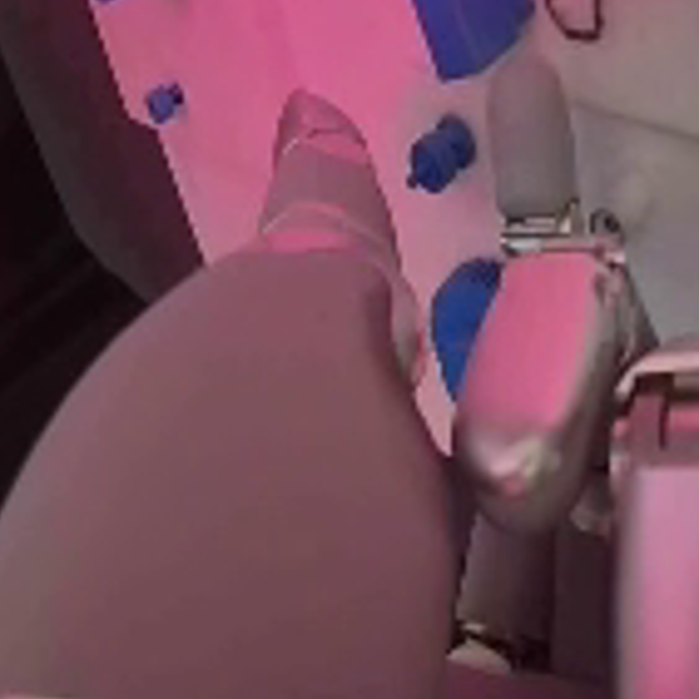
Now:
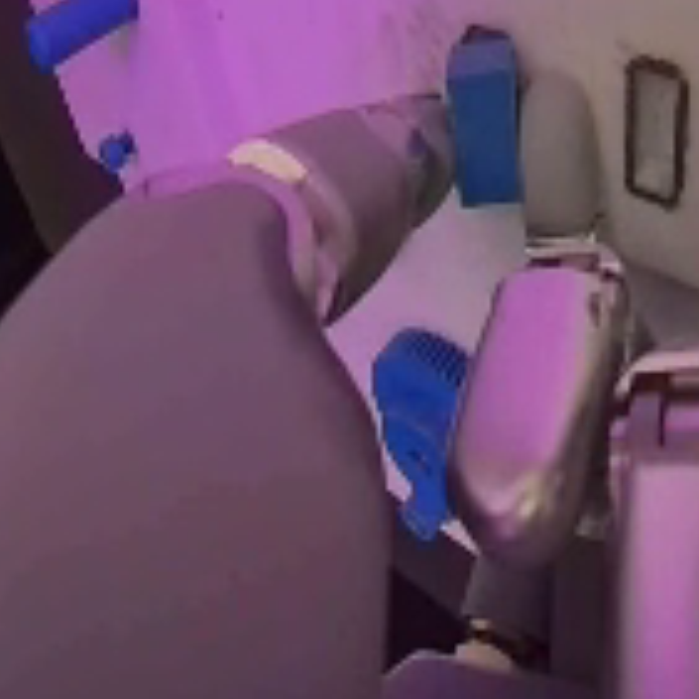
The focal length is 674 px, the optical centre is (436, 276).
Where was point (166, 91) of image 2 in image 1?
[219, 31]
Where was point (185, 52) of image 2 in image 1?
out of view
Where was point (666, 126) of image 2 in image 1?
out of view
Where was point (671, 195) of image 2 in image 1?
out of view
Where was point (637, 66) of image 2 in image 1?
out of view
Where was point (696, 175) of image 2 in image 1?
out of view
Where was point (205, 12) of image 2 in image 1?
out of view
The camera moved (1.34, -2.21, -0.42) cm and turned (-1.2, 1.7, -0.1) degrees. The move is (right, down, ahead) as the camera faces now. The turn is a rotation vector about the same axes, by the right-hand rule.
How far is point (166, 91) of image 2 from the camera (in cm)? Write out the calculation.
Match in image 1: (219, 31)
Lens distortion: too large to triangulate
Depth by eye ≈ 24.0 cm
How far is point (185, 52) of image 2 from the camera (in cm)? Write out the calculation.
Match in image 1: out of view, so can't triangulate
Depth by eye ≈ 21.7 cm
